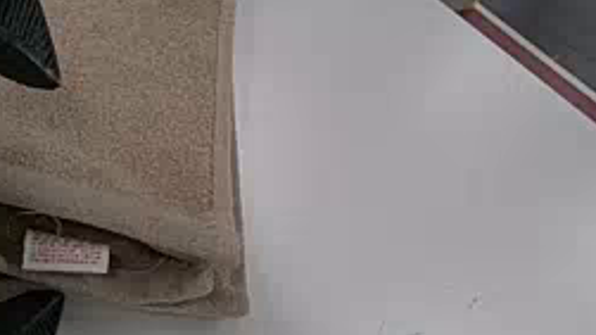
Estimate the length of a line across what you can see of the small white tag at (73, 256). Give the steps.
True size ≈ 2.9 cm
Opposite edges: (25, 249), (107, 262)
Size in the image = √((107 - 25)² + (262 - 249)²) = 83 px
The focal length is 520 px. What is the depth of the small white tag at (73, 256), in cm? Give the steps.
Distance from the camera = focal length × true size / size in the image = 520 × 2.9 / 83 = 18.2 cm
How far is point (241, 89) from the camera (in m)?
0.31
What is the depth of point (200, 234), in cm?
19.1
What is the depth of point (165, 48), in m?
0.29
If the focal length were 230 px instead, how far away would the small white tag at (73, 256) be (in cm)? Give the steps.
Distance from the camera = focal length × true size / size in the image = 230 × 2.9 / 83 = 8.0 cm
